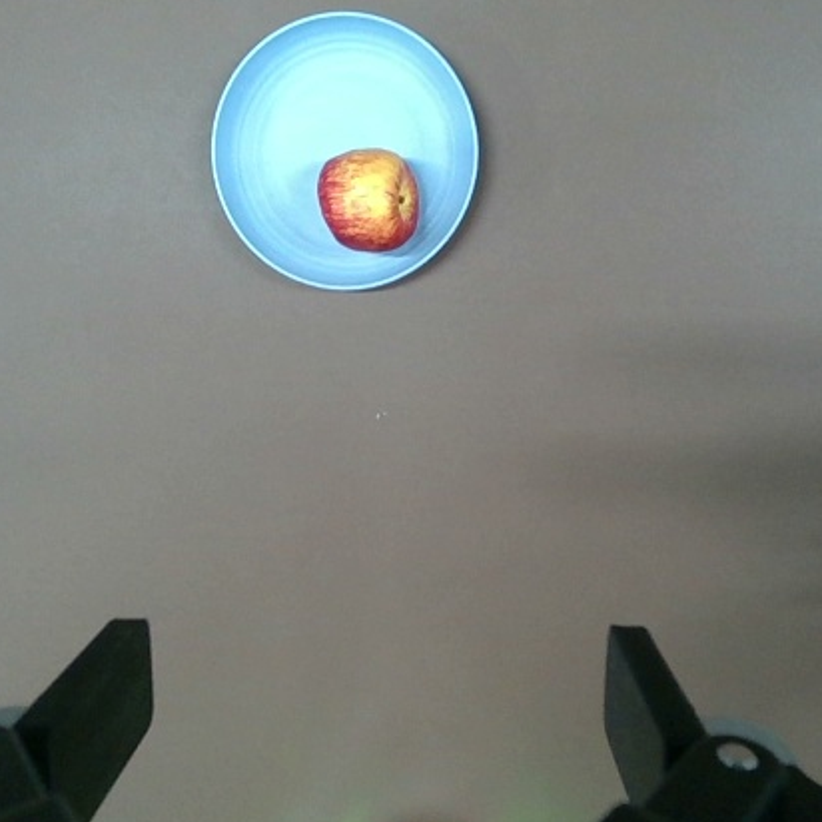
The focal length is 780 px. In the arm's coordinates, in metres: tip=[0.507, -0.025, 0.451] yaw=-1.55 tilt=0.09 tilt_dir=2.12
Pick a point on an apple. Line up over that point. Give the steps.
Apple: pixel (368, 188)
Where the gripper would land: (460, 379)
Error right in the picture ≈ -0.058 m
Error up in the picture ≈ 0.142 m
Picture right, in the arm's axes = (cos(yaw), sin(yaw)) = (cos(-1.55), sin(-1.55)) = (0.021, -1.000)
Picture up, in the arm's axes = (-sin(yaw), cos(yaw)) = (1.000, 0.021)
Move = error right * picture right + error up * picture up = -0.058 * (0.021, -1.000) + 0.142 * (1.000, 0.021) = (0.141, 0.061) m
Target = tip + move = (0.507, -0.025) + (0.141, 0.061) = (0.648, 0.036) m
Distance to move = sqrt(0.141^2 + 0.061^2) = 0.154 m
Already lined up (within 0.02 m)? 0.154 >= 0.02, so no
